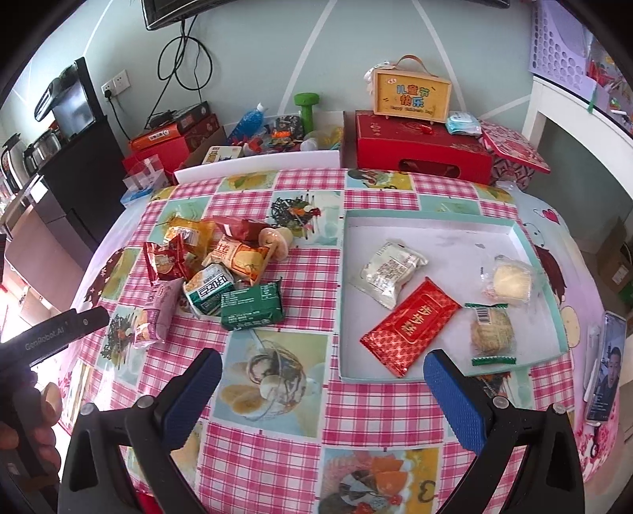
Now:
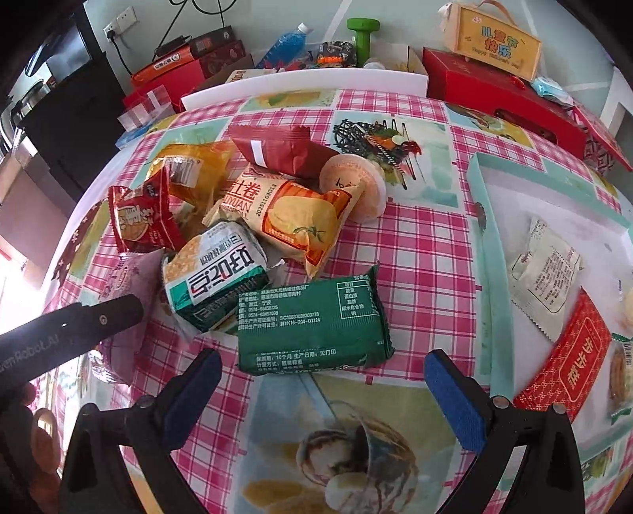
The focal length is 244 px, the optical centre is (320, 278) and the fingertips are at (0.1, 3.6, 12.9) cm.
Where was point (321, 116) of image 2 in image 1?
[265, 196]
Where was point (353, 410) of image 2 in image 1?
[272, 344]
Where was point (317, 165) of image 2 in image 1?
[256, 234]
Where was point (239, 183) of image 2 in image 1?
[220, 245]
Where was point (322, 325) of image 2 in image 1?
[254, 302]
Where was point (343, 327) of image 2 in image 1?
[262, 303]
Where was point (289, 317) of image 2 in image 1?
[241, 300]
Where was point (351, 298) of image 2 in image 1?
[266, 291]
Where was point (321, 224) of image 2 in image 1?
[256, 262]
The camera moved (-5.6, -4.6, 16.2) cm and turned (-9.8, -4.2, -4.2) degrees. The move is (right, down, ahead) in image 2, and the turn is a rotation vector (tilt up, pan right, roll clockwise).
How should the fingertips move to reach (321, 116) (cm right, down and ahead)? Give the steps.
Match in image 1: (265, 196)
Lens distortion: too large to triangulate
Estimated depth ~ 21.6 cm
Right of the camera ~ 0.1 cm
Down from the camera ~ -17.3 cm
Offset = (right, down, depth) - fingertips = (0.1, -17.3, 21.6) - (0.1, 3.6, 12.9) = (0.0, -20.9, 8.7) cm
If I closed now, would that point be between the fingertips? no
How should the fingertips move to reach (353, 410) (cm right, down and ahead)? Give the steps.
Match in image 1: (272, 344)
Lens distortion: too large to triangulate
Estimated depth ~ 11.4 cm
Right of the camera ~ 1.7 cm
Down from the camera ~ 6.9 cm
Offset = (right, down, depth) - fingertips = (1.7, 6.9, 11.4) - (0.1, 3.6, 12.9) = (1.6, 3.3, -1.5) cm
If I closed now, would that point be between the fingertips? no
